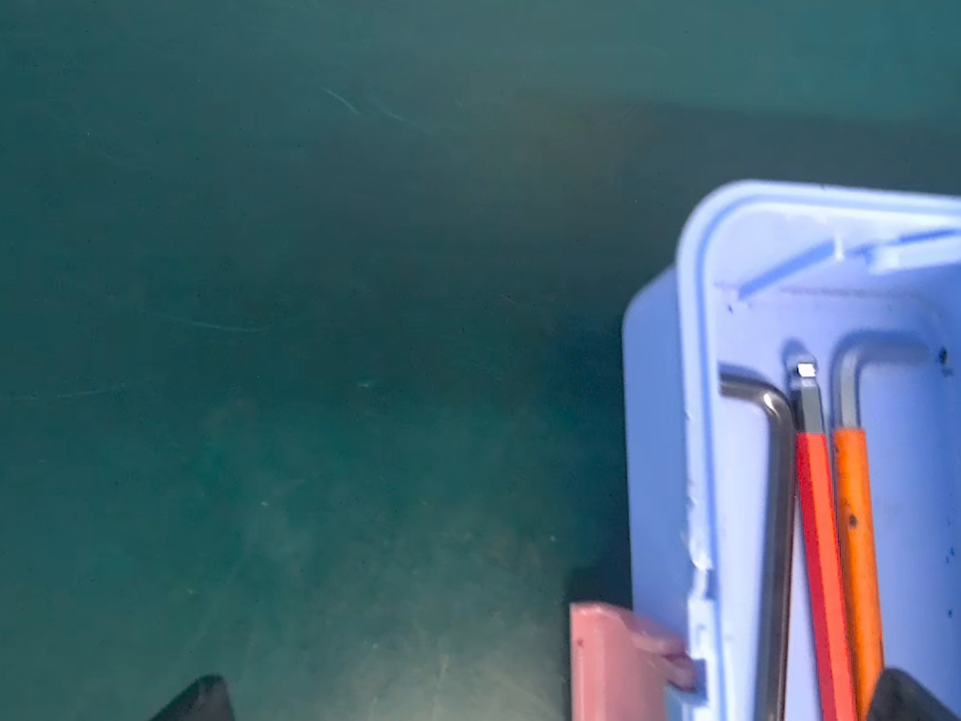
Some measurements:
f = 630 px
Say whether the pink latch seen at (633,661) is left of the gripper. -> no
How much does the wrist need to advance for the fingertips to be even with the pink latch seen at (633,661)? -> 61mm
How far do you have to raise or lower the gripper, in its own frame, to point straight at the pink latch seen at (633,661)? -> down by 78mm
